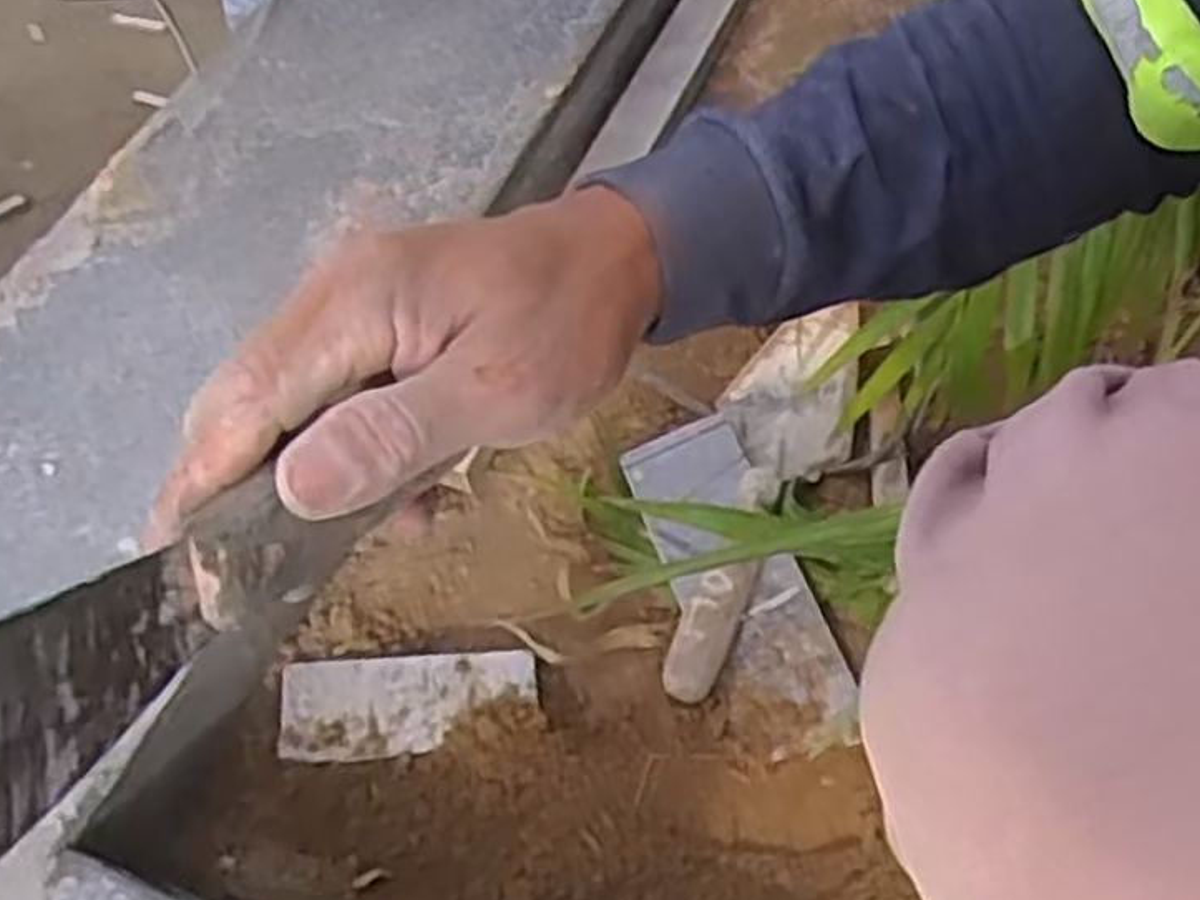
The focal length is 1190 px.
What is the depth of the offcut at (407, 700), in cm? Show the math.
Opposite edges: (279, 717), (538, 703)
True span ~ 13.5 cm
Span in the image = sqrt((538 - 279)**2 + (717 - 703)**2) = 259 px
Distance from the camera = focal length * true span / span in the image = 1190 * 13.5 / 259 = 62.0 cm
